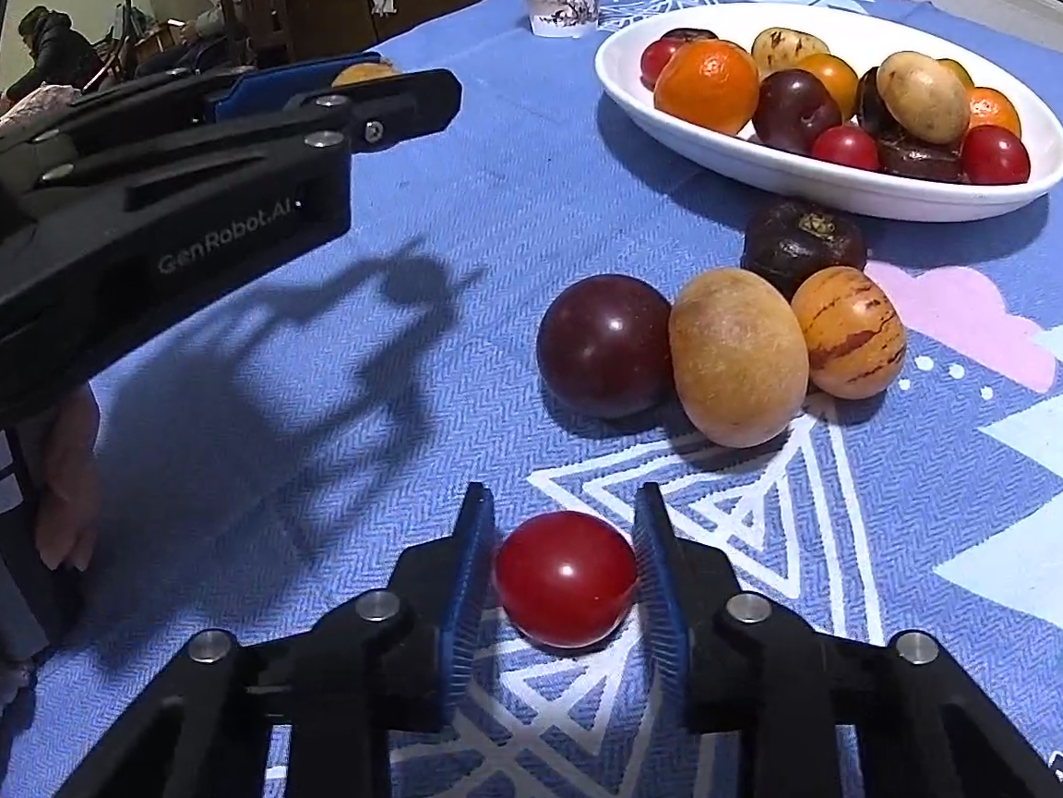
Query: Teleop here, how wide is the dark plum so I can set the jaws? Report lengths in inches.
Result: around 1.4 in
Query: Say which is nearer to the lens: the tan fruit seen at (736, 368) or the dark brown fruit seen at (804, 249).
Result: the tan fruit
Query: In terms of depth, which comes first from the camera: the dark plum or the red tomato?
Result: the red tomato
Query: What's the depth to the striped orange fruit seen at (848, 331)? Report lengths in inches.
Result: around 5.2 in
